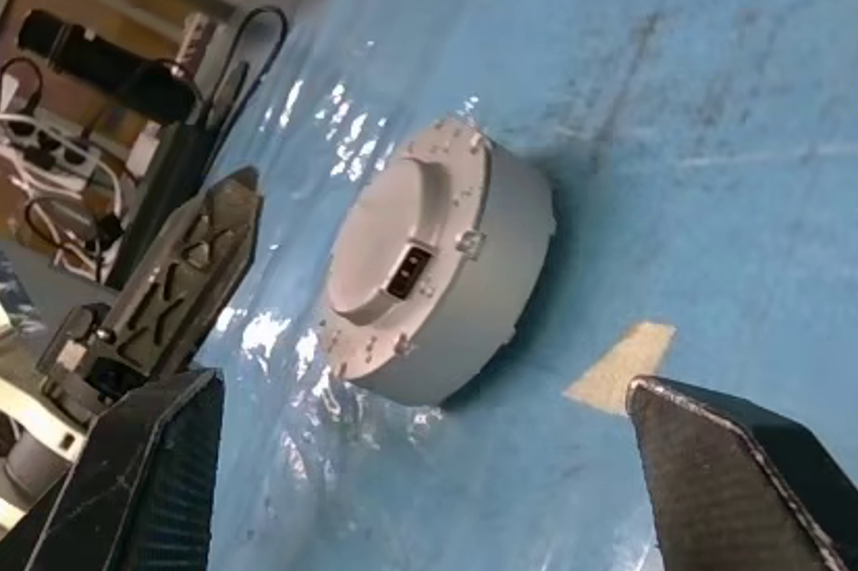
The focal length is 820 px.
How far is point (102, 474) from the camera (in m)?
0.074
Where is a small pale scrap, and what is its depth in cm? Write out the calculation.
Location: (640, 354)
Edge pixels: (591, 405), (670, 326)
Apparent size = √((670 - 591)² + (405 - 326)²) = 112 px
Actual size ≈ 2.8 cm
Depth = focal length × actual size / apparent size = 820 × 2.8 / 112 = 20.5 cm
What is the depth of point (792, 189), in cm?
18.0
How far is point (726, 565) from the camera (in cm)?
8.0
